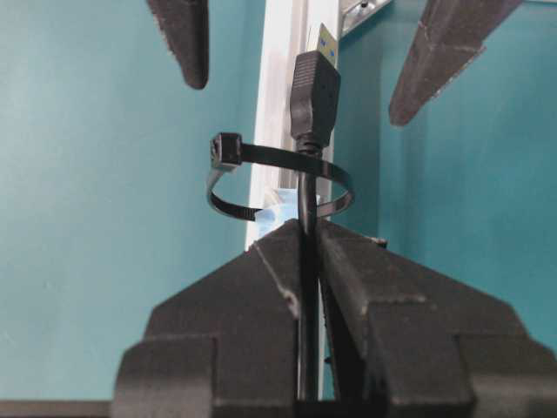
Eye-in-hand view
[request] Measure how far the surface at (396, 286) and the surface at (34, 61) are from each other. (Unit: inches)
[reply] roughly 8.7 in
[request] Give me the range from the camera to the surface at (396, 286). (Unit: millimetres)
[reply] About 91 mm from the camera.
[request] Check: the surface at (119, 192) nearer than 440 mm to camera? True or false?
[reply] True.
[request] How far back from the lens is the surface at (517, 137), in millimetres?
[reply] It's roughly 236 mm from the lens.
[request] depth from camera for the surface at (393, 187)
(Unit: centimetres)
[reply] Somewhere near 23.3 cm.
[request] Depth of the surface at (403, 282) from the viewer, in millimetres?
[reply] Its depth is about 92 mm.
